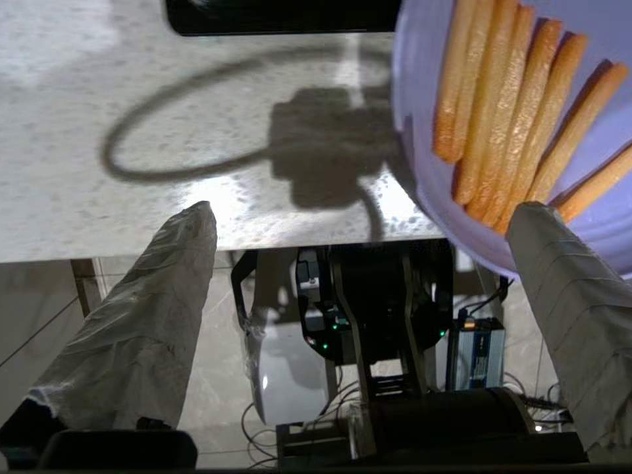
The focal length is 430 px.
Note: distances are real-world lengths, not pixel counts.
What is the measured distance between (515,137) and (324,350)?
82.6 centimetres

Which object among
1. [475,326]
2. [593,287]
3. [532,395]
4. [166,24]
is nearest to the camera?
[593,287]

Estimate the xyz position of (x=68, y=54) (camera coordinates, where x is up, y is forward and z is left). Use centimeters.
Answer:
(8.1, 19.3, 11.0)

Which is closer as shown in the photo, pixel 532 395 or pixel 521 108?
pixel 521 108

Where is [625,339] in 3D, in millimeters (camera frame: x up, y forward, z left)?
(-19, 79, -58)

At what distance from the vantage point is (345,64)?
0.649 feet

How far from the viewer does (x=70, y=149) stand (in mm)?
206

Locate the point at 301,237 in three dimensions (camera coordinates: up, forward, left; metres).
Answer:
(0.000, 0.225, 0.008)

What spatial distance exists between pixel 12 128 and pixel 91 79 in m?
0.044

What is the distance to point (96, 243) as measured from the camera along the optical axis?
22.1 centimetres

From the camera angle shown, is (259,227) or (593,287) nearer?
(593,287)

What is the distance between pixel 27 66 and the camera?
0.194 metres

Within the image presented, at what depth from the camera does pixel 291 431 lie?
1.250 metres

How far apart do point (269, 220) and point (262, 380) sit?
82.8 cm

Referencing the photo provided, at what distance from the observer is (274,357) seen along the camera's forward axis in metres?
0.954

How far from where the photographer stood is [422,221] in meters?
0.224

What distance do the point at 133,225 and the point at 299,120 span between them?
0.324 ft

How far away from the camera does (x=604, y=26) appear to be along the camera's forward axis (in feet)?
0.626

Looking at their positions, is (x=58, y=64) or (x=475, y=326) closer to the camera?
(x=58, y=64)

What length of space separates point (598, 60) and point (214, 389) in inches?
50.95

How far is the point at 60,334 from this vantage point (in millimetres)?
945

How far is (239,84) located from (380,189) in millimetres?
84

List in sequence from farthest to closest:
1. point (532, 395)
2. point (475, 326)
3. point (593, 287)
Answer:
point (532, 395)
point (475, 326)
point (593, 287)
